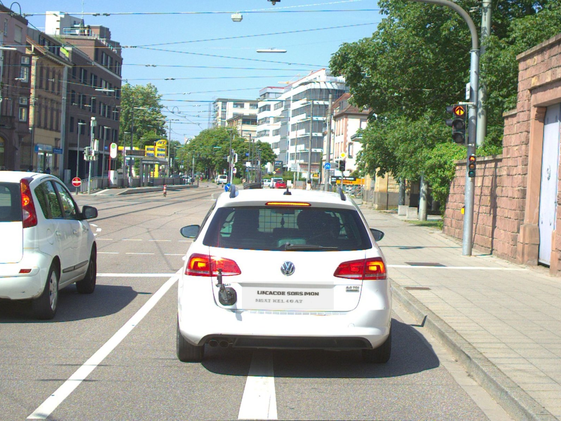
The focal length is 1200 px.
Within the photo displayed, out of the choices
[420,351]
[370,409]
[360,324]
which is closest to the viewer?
[370,409]

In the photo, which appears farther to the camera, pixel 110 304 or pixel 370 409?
pixel 110 304

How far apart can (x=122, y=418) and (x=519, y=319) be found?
5.84 meters

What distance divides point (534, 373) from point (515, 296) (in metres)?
5.99

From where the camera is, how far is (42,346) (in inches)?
426

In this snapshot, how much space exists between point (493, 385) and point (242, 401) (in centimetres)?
191

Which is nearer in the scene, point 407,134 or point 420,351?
point 420,351

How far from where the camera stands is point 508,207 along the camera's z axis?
2516 centimetres

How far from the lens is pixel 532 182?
22388mm

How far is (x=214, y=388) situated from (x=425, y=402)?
1.55 metres

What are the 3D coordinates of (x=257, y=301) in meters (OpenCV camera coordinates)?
(-0.16, 0.66, 8.73)

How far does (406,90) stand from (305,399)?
106 ft

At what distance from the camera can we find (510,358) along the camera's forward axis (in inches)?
387

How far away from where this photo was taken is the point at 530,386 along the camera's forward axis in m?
8.44

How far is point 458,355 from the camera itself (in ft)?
35.2

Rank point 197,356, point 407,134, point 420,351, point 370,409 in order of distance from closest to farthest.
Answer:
point 370,409 < point 197,356 < point 420,351 < point 407,134

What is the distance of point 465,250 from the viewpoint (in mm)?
26688

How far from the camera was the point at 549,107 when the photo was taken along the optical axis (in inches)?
864

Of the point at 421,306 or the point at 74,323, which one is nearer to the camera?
the point at 74,323

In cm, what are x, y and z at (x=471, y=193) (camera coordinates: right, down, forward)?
(492, -44, 3092)

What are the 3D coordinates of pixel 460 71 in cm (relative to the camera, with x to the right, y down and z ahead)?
(565, -433, 3758)

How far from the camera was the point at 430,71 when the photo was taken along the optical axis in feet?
120

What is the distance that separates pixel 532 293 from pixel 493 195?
38.4 feet
